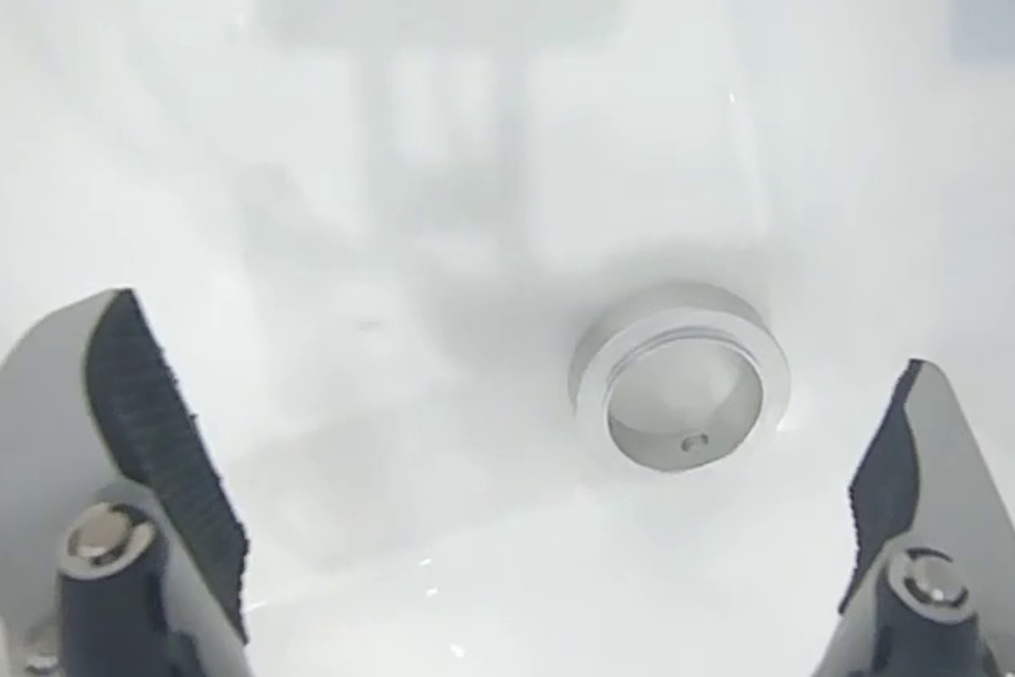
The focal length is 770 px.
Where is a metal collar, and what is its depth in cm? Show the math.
Location: (679, 322)
Opposite edges: (587, 433), (765, 324)
Size in the image = sqrt((765 - 587)^2 + (433 - 324)^2) = 209 px
Physical size ≈ 4.7 cm
Depth = focal length * physical size / size in the image = 770 * 4.7 / 209 = 17.3 cm
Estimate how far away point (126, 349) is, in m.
0.109
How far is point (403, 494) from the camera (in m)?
0.199
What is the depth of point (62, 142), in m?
0.149
